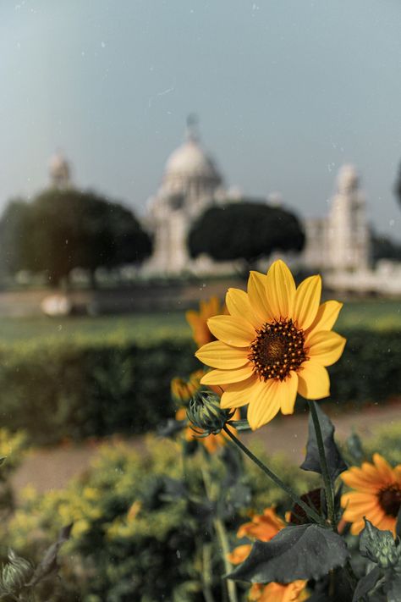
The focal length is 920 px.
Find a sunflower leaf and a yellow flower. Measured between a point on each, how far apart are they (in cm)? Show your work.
Sunflower leaf: at (293, 556), depth ≈ 50.6 cm
Yellow flower: at (273, 344), depth ≈ 50.7 cm
Gap in the image plane ≈ 11.7 cm
Depth gap = 50.7 - 50.6 = 0.1 cm
Total distance = √(gap in the image plane² + depth gap²) = √(11.7² + 0.1²) = 11.7 cm
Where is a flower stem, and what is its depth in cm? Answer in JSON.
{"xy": [323, 466], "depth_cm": 50.9}
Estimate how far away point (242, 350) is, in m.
0.509
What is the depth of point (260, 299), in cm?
50.9
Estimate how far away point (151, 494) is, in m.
0.569
